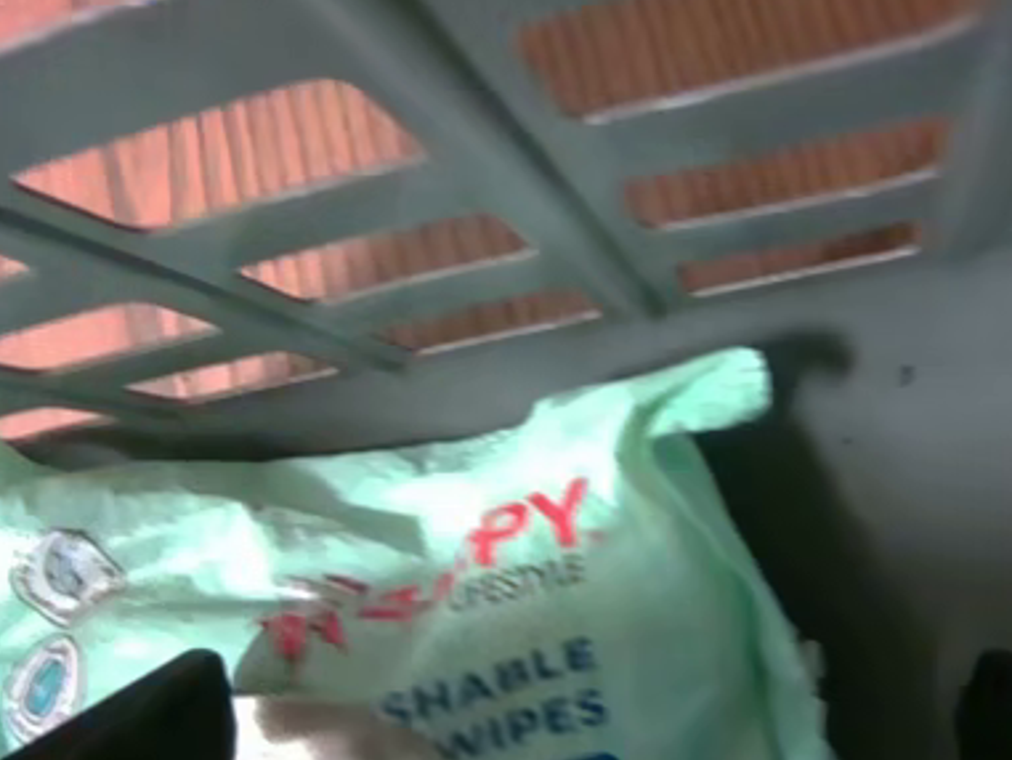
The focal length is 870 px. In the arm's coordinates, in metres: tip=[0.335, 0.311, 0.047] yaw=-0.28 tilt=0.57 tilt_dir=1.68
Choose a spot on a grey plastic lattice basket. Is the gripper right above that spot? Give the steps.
Grey plastic lattice basket: at (527, 160)
Going straight down, the gripper lands at: (579, 704)
Offset right in the picture ~ 0.005 m (as if seen from straight overhead; perspective puts the point's pixel left of the landing spot)
Offset up in the picture ~ 0.049 m
Picture right, in the arm's axes = (cos(yaw), sin(yaw)) = (cos(-0.28), sin(-0.28)) = (0.961, -0.276)
Picture up, in the arm's axes = (-sin(yaw), cos(yaw)) = (0.276, 0.961)
Move = offset right * picture right + offset up * picture up = 0.005 * (0.961, -0.276) + 0.049 * (0.276, 0.961) = (0.018, 0.046) m
New position = tip + move = (0.335, 0.311) + (0.018, 0.046) = (0.353, 0.357) m
Distance to move = sqrt(0.018**2 + 0.046**2) = 0.049 m
Lined up (within 0.02 m)? 0.049 >= 0.02, so no
